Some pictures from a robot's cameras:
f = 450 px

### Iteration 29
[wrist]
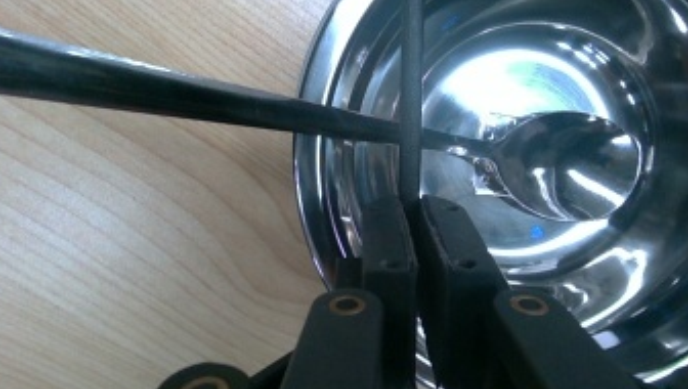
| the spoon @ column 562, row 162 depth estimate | 0.129 m. |

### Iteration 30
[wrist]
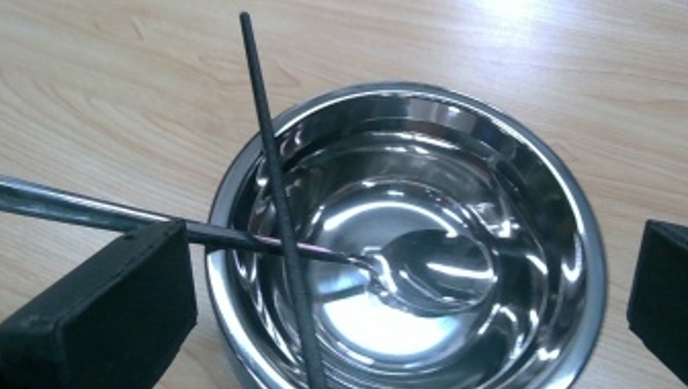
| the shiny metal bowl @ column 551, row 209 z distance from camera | 0.165 m. |
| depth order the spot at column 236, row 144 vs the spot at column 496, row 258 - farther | The spot at column 236, row 144. |
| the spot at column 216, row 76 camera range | 0.255 m. |

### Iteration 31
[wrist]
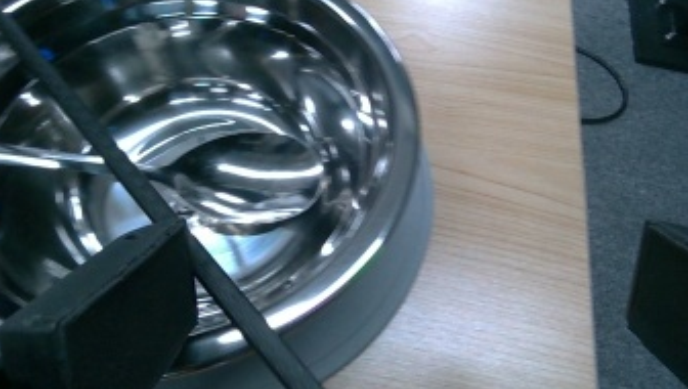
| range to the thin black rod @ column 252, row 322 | 0.079 m. |
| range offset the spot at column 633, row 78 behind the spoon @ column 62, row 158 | 0.929 m. |
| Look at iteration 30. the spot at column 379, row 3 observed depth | 0.293 m. |
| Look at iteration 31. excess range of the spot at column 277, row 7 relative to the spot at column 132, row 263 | 0.089 m. |
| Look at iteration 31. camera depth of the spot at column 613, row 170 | 0.934 m. |
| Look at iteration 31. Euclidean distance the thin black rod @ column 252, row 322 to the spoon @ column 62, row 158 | 0.095 m. |
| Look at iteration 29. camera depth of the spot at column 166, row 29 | 0.157 m. |
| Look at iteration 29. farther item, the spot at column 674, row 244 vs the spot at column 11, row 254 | The spot at column 11, row 254. |
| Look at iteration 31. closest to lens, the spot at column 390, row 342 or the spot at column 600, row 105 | The spot at column 390, row 342. |
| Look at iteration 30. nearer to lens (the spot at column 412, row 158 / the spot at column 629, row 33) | The spot at column 412, row 158. |
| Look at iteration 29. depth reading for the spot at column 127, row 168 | 0.165 m. |
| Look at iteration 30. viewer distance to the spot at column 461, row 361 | 0.162 m. |
